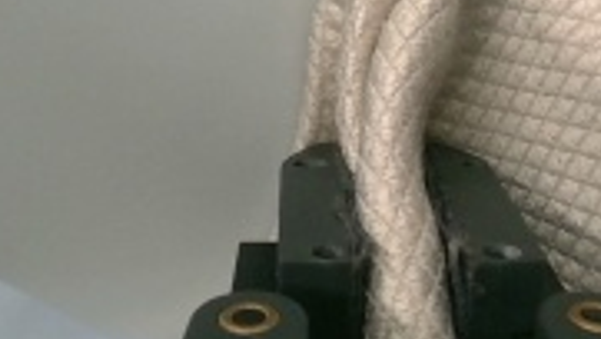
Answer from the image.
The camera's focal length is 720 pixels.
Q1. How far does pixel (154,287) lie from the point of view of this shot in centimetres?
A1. ~18.6 cm

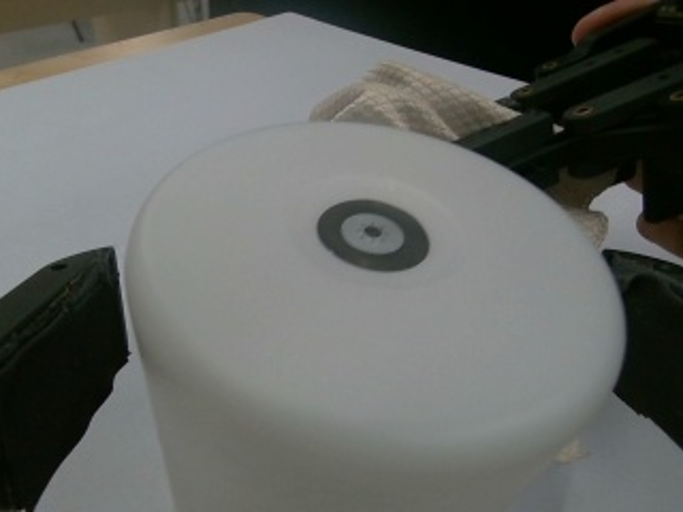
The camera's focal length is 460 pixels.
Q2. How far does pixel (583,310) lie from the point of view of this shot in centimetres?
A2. ~6.4 cm

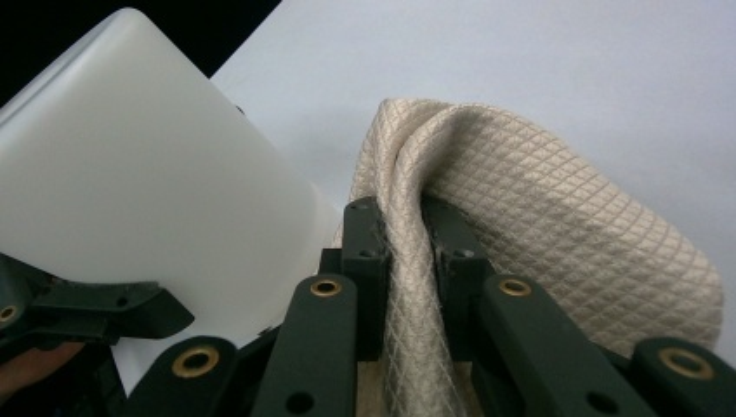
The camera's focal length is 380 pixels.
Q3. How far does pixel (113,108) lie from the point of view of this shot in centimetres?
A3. ~11.5 cm

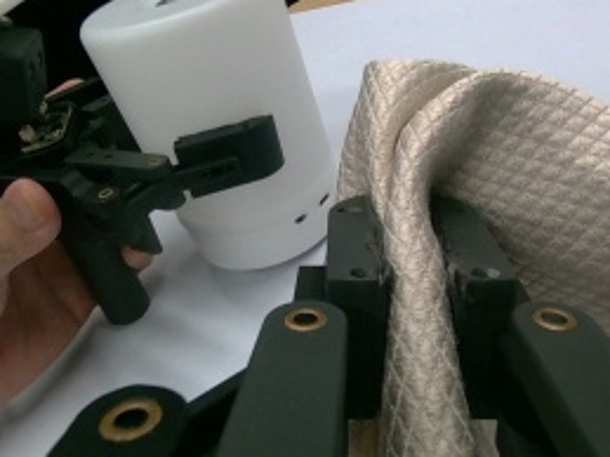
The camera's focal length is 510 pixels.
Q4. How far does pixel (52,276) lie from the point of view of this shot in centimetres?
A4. ~25.0 cm

